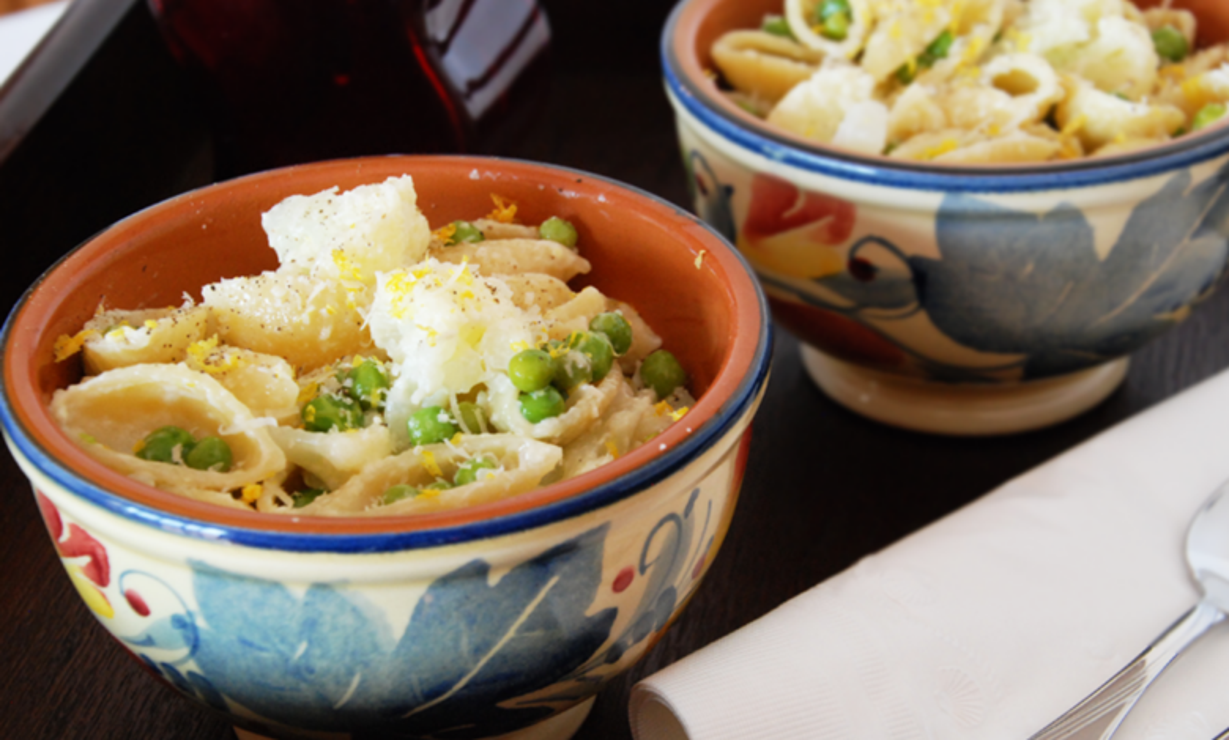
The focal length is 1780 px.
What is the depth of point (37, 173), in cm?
38.3
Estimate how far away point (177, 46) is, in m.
0.429
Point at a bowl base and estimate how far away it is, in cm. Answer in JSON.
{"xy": [960, 399], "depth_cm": 41.5}
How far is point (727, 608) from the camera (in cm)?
35.6
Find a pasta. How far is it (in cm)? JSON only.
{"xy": [377, 366], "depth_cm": 31.4}
